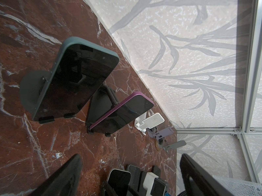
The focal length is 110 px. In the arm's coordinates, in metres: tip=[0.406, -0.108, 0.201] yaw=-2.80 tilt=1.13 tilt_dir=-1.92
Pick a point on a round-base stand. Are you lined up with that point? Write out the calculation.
Round-base stand: at (28, 91)
Going straight down, the gripper lands at: (45, 147)
Error right in the image ≈ -0.043 m
Error up in the image ≈ 0.088 m
Image right, in the arm's axes = (cos(yaw), sin(yaw)) = (cos(-2.80), sin(-2.80)) = (-0.942, -0.335)
Image up, in the arm's axes = (-sin(yaw), cos(yaw)) = (0.335, -0.942)
Move = error right · image right + error up · image up = -0.043 · (-0.942, -0.335) + 0.088 · (0.335, -0.942) = (0.070, -0.068) m
New position = tip + move = (0.406, -0.108) + (0.070, -0.068) = (0.476, -0.176) m
Distance to move = √(0.070² + (-0.068)²) = 0.098 m
Lined up (within 0.02 m)? 0.098 ≥ 0.02, so no
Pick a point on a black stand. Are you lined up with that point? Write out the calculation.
Black stand: at (100, 102)
Going straight down, the gripper lands at: (45, 147)
Error right in the image ≈ 0.105 m
Error up in the image ≈ 0.103 m
Image right, in the arm's axes = (cos(yaw), sin(yaw)) = (cos(-2.80), sin(-2.80)) = (-0.942, -0.335)
Image up, in the arm's axes = (-sin(yaw), cos(yaw)) = (0.335, -0.942)
Move = error right · image right + error up · image up = 0.105 · (-0.942, -0.335) + 0.103 · (0.335, -0.942) = (-0.064, -0.132) m
New position = tip + move = (0.406, -0.108) + (-0.064, -0.132) = (0.342, -0.240) m
Distance to move = √((-0.064)² + (-0.132)²) = 0.147 m
Lined up (within 0.02 m)? 0.147 ≥ 0.02, so no
